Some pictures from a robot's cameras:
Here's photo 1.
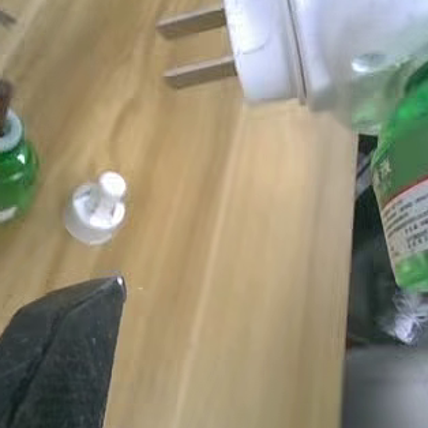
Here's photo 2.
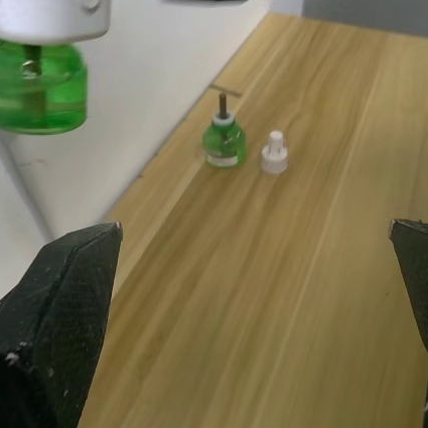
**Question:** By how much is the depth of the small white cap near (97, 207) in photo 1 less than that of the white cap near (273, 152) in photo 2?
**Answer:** 14.2 centimeters

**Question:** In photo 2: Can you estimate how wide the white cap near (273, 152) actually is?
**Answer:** 2.7 centimeters

